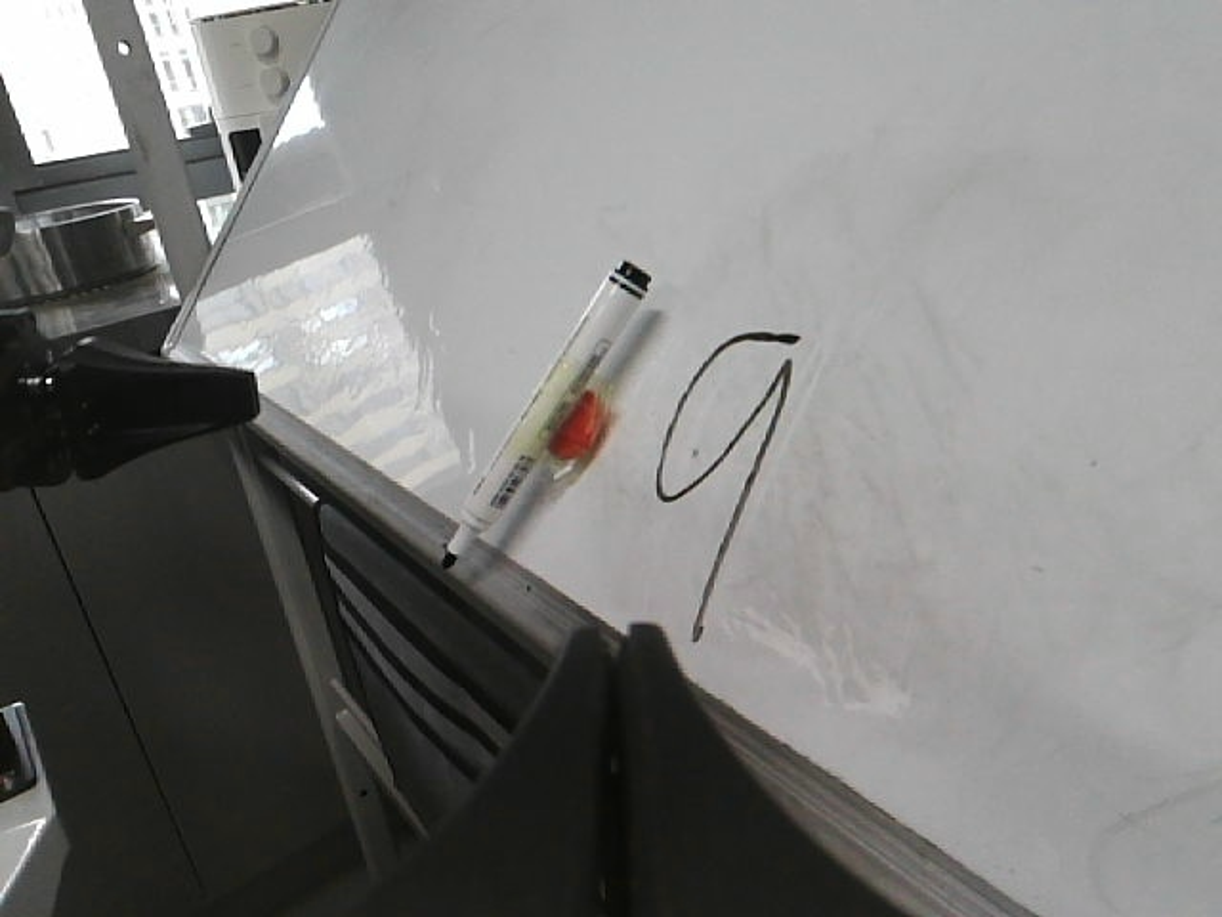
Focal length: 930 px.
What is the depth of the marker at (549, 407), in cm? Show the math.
Actual size ≈ 13.6 cm
Edge pixels: (451, 564), (637, 268)
Apparent size = sqrt((637 - 451)^2 + (564 - 268)^2) = 350 px
Distance from the camera = focal length * actual size / apparent size = 930 * 13.6 / 350 = 36.1 cm
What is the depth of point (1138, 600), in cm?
20.7
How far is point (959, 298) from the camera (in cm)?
26.6
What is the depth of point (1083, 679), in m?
0.209
